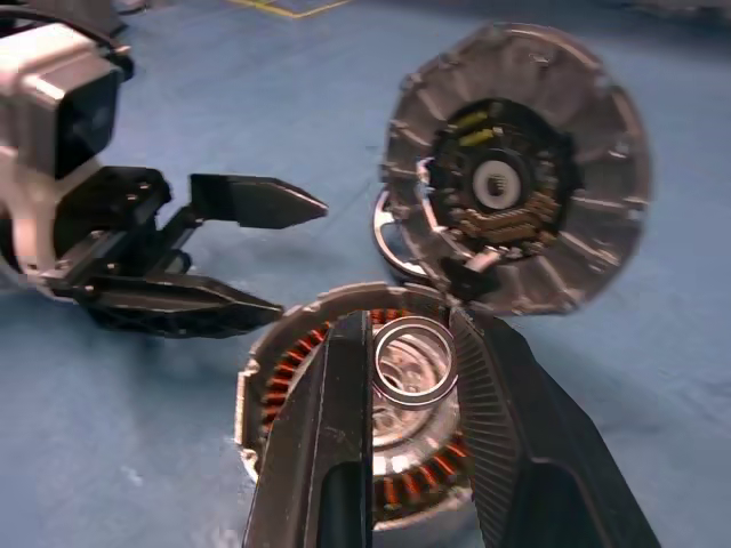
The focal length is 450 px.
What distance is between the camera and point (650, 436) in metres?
0.16

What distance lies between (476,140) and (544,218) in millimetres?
34

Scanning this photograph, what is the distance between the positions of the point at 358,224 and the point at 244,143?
0.569ft

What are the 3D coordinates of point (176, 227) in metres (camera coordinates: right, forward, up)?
(-0.094, 0.232, 0.024)

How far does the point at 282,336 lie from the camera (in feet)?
0.58

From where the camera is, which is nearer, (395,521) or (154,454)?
(395,521)

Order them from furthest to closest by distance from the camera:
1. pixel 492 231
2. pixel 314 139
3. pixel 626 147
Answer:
pixel 314 139
pixel 492 231
pixel 626 147

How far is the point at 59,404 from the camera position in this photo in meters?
0.20

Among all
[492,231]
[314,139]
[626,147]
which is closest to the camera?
[626,147]

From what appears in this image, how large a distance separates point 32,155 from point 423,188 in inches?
5.86

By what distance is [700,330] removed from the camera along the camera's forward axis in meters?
0.19

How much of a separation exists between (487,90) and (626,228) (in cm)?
5.8

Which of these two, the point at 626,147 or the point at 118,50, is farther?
the point at 118,50

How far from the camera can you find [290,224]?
237 mm

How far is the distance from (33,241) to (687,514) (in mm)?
256

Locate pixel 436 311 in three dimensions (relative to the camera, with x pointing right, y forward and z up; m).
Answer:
(0.031, 0.178, -0.014)

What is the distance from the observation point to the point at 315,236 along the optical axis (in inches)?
10.62

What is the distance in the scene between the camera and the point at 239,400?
0.505ft

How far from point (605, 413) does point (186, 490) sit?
0.16 metres

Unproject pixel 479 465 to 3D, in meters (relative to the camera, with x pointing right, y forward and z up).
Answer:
(0.020, 0.074, -0.031)

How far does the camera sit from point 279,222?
0.780ft

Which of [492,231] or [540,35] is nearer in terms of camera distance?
[540,35]

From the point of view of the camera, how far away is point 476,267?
0.16 meters
